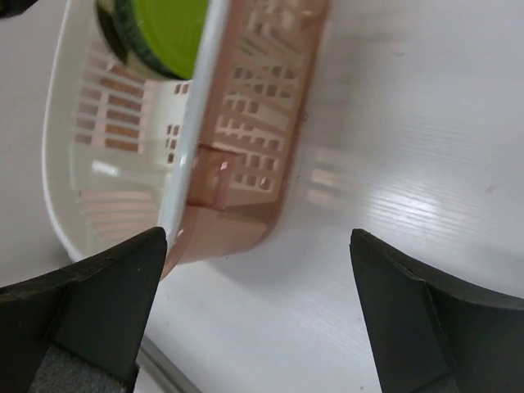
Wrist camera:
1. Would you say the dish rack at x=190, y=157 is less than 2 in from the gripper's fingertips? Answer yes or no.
No
